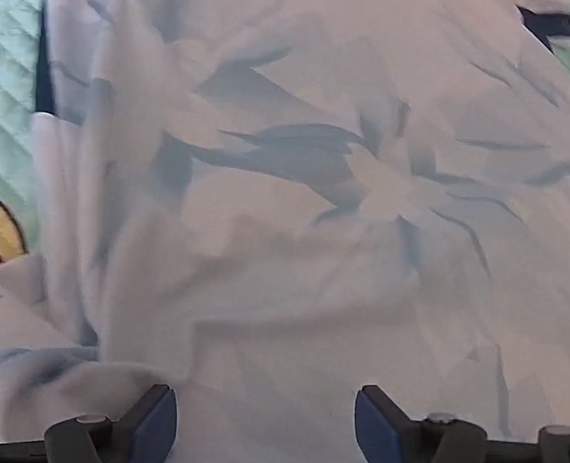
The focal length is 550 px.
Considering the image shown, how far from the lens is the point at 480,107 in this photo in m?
0.32

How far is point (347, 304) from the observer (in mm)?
212

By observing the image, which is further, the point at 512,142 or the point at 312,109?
the point at 512,142

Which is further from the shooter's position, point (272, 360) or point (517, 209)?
point (517, 209)

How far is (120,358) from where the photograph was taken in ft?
0.55

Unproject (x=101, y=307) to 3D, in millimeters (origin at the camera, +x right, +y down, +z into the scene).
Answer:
(-62, 25, 175)

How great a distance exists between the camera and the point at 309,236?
0.724 feet

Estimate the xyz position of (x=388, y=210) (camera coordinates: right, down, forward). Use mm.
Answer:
(47, -10, 245)

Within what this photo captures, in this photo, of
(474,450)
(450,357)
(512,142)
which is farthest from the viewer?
(512,142)

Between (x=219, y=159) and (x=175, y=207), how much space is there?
35mm

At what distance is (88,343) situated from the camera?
171mm

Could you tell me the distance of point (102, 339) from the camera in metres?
0.17

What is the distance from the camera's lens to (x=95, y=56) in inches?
8.79

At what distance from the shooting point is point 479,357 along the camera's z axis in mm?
224

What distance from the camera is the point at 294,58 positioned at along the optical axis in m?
0.28

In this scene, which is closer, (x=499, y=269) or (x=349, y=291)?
(x=349, y=291)

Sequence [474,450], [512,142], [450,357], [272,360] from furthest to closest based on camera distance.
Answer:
[512,142], [450,357], [272,360], [474,450]

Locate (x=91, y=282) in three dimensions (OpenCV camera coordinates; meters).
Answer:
(-0.066, 0.017, 0.178)

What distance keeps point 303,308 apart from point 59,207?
9.9 cm

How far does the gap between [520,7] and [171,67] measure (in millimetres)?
382

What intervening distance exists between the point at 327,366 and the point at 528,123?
0.762 feet

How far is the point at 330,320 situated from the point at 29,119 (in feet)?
0.50

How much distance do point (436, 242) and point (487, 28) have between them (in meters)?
0.23
